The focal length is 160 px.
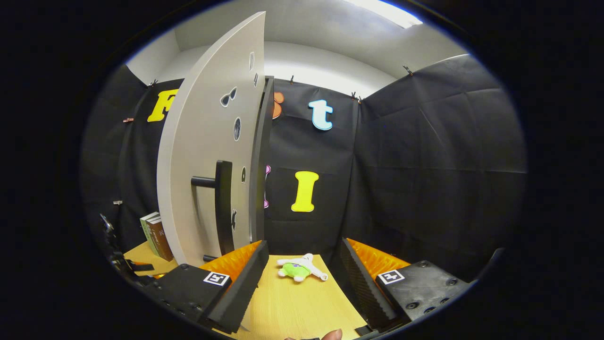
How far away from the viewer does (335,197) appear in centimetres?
105.6

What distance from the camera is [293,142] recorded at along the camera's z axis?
94.8 centimetres

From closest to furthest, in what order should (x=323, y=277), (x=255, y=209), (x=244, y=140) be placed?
(x=244, y=140), (x=255, y=209), (x=323, y=277)

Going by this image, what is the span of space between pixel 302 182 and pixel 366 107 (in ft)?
2.62

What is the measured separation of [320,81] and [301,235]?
4.488ft

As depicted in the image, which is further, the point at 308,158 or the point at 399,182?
the point at 308,158

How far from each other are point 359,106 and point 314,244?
1293mm

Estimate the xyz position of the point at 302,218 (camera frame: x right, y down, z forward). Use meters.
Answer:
(-0.002, 0.344, 0.984)

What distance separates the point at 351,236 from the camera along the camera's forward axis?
962 mm

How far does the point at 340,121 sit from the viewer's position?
3.457 feet

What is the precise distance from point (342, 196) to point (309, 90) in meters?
0.93

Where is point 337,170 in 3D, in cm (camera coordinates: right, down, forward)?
(24.5, -2.7, 105.2)

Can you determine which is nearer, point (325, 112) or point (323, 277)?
point (323, 277)

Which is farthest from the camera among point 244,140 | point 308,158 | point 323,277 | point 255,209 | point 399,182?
point 308,158

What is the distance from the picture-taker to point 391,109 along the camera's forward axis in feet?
2.39

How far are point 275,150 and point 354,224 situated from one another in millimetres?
777

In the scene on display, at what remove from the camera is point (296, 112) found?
941 millimetres

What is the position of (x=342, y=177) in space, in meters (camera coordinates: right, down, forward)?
(0.288, 0.035, 1.067)

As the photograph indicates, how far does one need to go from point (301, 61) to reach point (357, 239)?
67.62 inches

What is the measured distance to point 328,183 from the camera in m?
1.03

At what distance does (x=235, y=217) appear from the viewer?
252mm

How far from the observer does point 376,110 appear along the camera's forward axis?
0.87 meters
